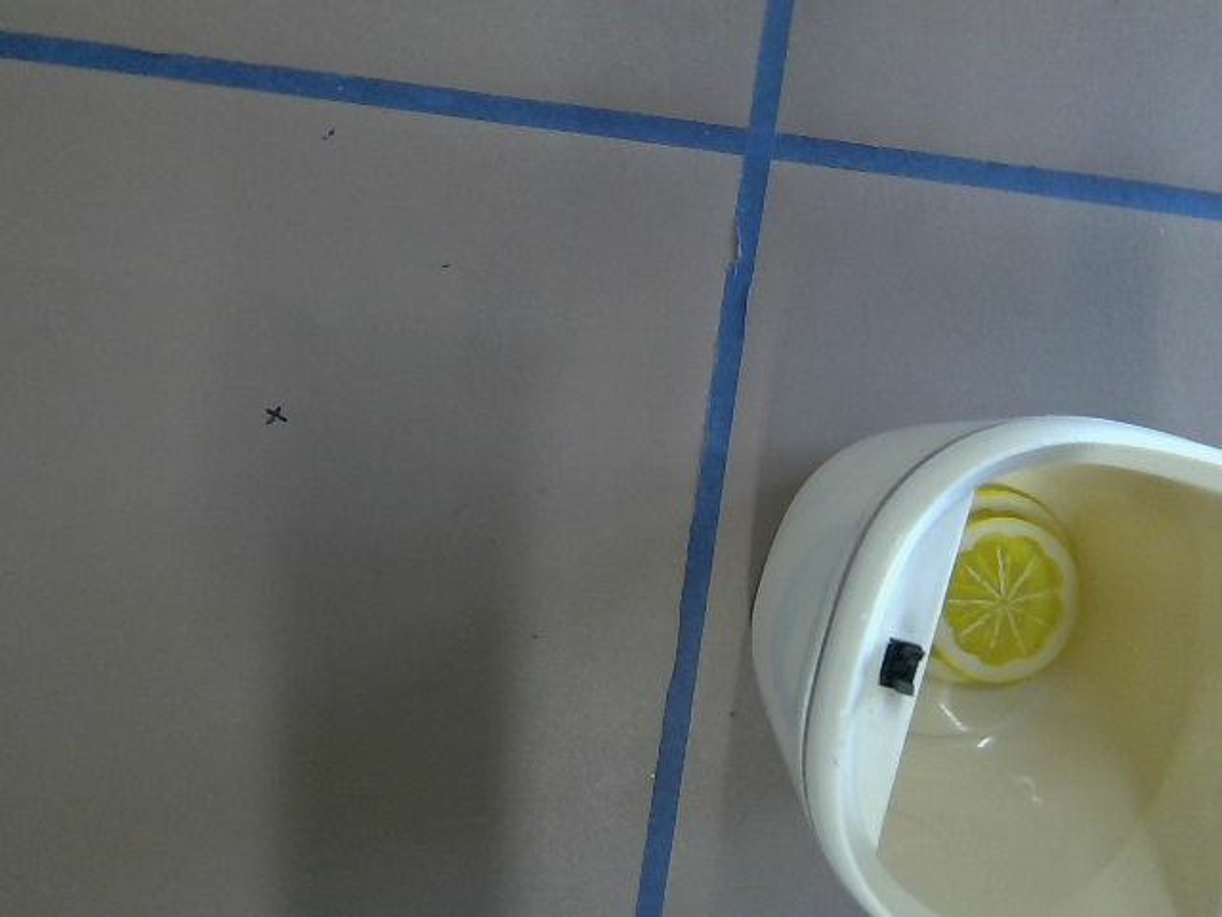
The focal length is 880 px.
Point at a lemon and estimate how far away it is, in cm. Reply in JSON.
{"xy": [1012, 593], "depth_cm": 33.0}
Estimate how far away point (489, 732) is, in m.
0.343
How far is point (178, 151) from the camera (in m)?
0.331
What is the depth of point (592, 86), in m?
0.330
